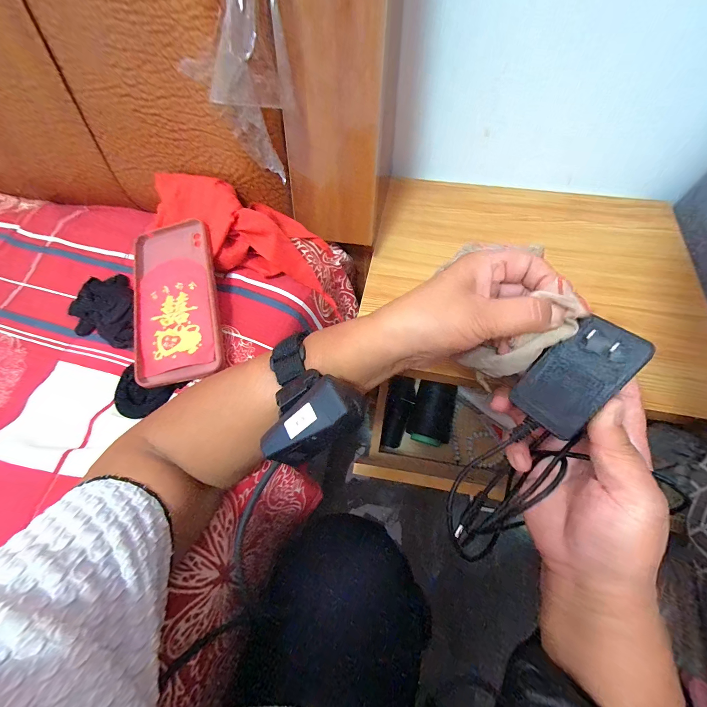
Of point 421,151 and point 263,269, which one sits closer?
point 263,269

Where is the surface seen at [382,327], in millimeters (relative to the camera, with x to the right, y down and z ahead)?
(19, -17, 209)

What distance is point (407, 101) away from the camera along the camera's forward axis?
0.421m

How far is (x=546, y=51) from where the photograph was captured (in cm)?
37.3

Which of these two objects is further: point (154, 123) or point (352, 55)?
point (154, 123)

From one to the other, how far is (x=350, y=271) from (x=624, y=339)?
331mm

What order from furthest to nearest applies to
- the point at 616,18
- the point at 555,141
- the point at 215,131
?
the point at 555,141
the point at 616,18
the point at 215,131

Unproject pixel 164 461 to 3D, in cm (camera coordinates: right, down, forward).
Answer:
(-13.4, 7.6, 22.1)

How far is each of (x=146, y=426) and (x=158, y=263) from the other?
0.173 metres

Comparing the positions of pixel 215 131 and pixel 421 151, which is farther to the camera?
pixel 421 151

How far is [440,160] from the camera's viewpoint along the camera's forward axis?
0.474 metres

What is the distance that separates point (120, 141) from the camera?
33.1cm

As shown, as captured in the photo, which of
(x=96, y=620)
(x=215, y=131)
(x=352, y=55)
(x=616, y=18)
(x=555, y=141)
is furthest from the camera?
(x=555, y=141)

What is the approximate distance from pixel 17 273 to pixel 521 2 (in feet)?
2.217

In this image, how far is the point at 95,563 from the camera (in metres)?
0.164

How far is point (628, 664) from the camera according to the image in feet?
0.549

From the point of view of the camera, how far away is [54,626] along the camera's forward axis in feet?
0.454

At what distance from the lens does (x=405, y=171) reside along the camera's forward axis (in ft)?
1.596

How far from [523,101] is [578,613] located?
0.544 metres

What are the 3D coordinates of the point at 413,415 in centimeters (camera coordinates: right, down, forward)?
(9.0, 9.2, 46.2)

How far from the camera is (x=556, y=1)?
34.5 centimetres

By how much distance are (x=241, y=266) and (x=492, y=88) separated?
39.9cm

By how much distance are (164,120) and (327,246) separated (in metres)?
0.196
